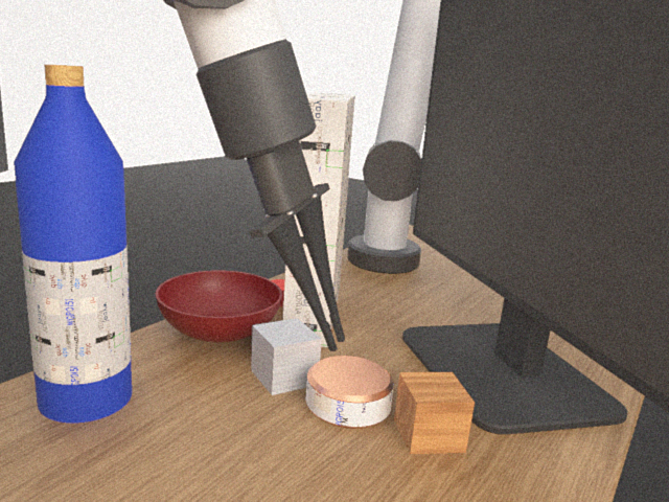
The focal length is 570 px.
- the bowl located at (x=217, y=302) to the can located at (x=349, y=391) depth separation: 0.224 meters.
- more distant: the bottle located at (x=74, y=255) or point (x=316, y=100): Point (x=316, y=100).
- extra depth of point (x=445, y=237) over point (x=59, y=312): 0.311 meters.
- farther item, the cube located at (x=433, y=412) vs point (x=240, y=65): The cube located at (x=433, y=412).
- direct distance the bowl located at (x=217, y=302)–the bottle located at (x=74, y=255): 0.310 meters.
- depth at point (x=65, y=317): 0.469 meters.
